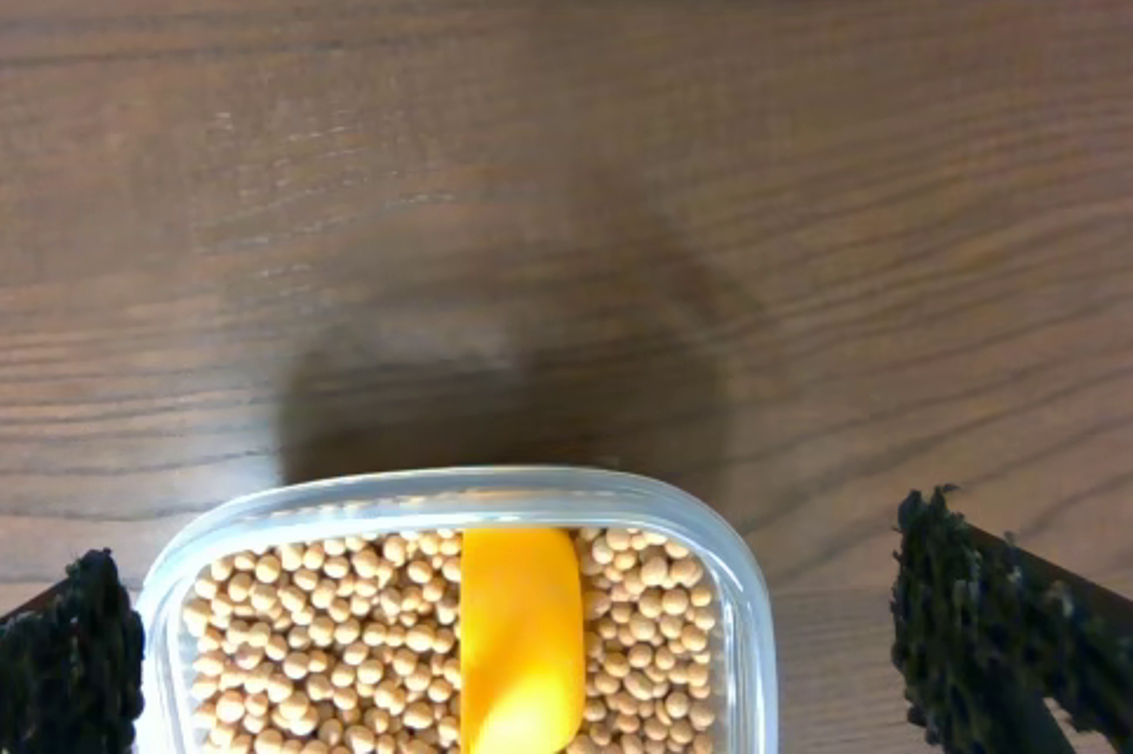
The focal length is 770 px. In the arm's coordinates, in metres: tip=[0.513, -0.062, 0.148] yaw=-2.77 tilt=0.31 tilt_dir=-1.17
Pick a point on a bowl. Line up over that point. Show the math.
Bowl: at (480, 496)
Where the gripper would land: (494, 380)
Offset right in the image ≈ -0.003 m
Offset up in the image ≈ -0.015 m
Image right, in the arm's axes = (cos(yaw), sin(yaw)) = (cos(-2.77), sin(-2.77)) = (-0.932, -0.363)
Image up, in the arm's axes = (-sin(yaw), cos(yaw)) = (0.363, -0.932)
Move = offset right × image right + offset up × image up = -0.003 × (-0.932, -0.363) + (-0.015) × (0.363, -0.932) = (-0.003, 0.015) m
Goal = tip + move = (0.513, -0.062) + (-0.003, 0.015) = (0.510, -0.047) m
Distance to move = √((-0.003)² + 0.015²) = 0.015 m
Lined up to begin with (within 0.02 m)? 0.015 < 0.02, so yes
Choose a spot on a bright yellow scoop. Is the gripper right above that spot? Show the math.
Bright yellow scoop: at (523, 590)
Where the gripper would land: (494, 380)
Offset right in the image ≈ 0.008 m
Offset up in the image ≈ -0.040 m
Image right, in the arm's axes = (cos(yaw), sin(yaw)) = (cos(-2.77), sin(-2.77)) = (-0.932, -0.363)
Image up, in the arm's axes = (-sin(yaw), cos(yaw)) = (0.363, -0.932)
Move = offset right × image right + offset up × image up = 0.008 × (-0.932, -0.363) + (-0.040) × (0.363, -0.932) = (-0.022, 0.034) m
Goal = tip + move = (0.513, -0.062) + (-0.022, 0.034) = (0.491, -0.028) m
Distance to move = √((-0.022)² + 0.034²) = 0.040 m
Lined up (within 0.02 m)? 0.040 ≥ 0.02, so no
